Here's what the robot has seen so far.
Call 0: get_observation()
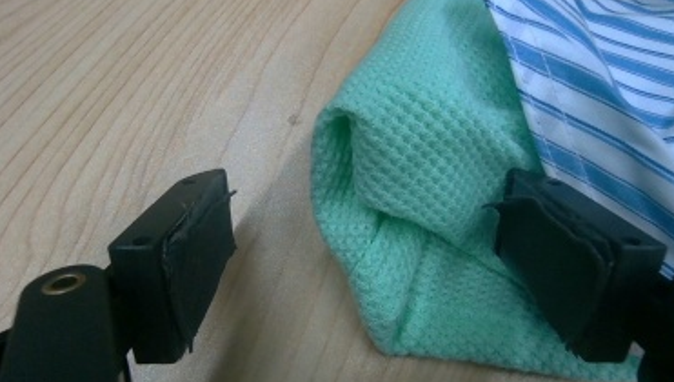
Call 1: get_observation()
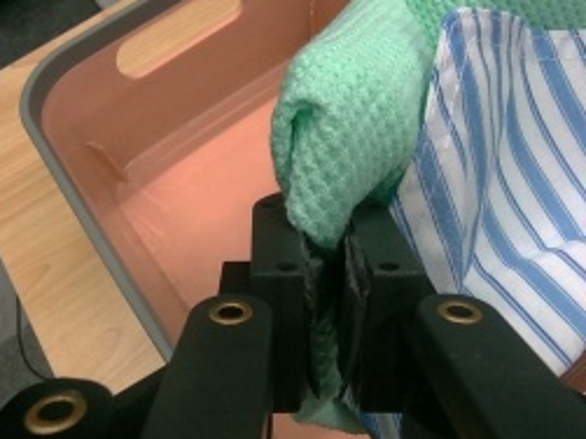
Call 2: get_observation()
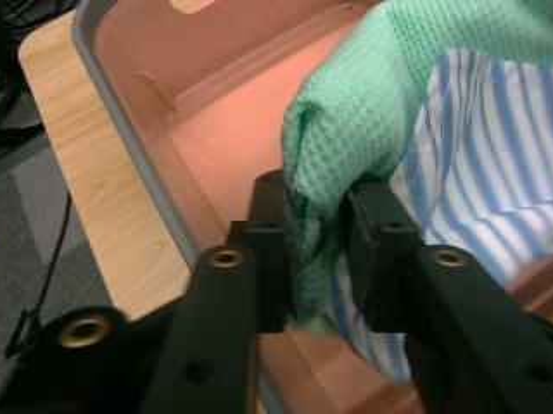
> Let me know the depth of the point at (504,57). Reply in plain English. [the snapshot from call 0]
The point at (504,57) lies at roughly 9.1 centimetres from the camera.
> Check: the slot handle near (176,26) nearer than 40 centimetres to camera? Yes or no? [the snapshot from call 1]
Yes.
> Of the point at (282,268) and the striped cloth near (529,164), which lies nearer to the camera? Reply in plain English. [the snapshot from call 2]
When the point at (282,268) and the striped cloth near (529,164) are compared by distance to the camera, the closer is the point at (282,268).
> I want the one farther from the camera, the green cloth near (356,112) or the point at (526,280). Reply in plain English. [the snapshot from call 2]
Between the green cloth near (356,112) and the point at (526,280), the one lying at greater depth is the point at (526,280).
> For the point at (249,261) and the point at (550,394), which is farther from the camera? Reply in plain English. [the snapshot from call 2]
In terms of distance to the camera, between the point at (249,261) and the point at (550,394) the larger belongs to the point at (249,261).
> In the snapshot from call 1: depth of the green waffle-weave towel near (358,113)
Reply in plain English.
Measured from the camera, the green waffle-weave towel near (358,113) is 9.3 centimetres away.
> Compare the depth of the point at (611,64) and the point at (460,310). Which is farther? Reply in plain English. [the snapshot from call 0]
Out of the point at (611,64) and the point at (460,310), the one further from the camera is the point at (611,64).
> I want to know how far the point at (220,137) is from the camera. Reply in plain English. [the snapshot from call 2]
Looking through the camera, the point at (220,137) is about 25.0 centimetres away.
